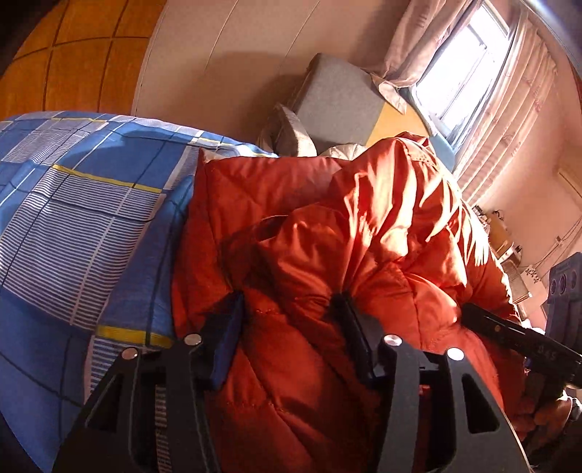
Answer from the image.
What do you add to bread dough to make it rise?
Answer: Yeast
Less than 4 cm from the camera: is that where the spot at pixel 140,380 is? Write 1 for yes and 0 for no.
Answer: 0
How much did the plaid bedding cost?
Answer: Can't tell from the photo.
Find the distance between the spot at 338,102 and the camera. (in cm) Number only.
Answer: 83.6
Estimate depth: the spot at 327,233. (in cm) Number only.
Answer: 10.7
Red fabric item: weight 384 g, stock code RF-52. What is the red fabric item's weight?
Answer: 384 g
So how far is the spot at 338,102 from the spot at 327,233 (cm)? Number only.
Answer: 97.6
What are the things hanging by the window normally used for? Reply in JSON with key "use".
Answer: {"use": "blocking light and giving privacy"}
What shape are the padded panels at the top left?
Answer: They are roughly rectangular.
